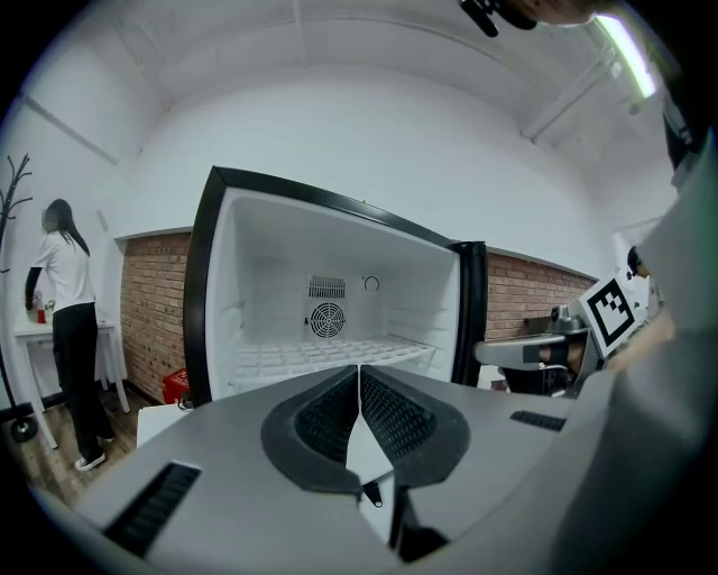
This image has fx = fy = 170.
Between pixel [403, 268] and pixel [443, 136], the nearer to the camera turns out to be pixel [403, 268].
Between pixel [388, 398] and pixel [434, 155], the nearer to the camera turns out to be pixel [388, 398].
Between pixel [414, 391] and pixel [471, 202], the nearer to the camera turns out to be pixel [414, 391].
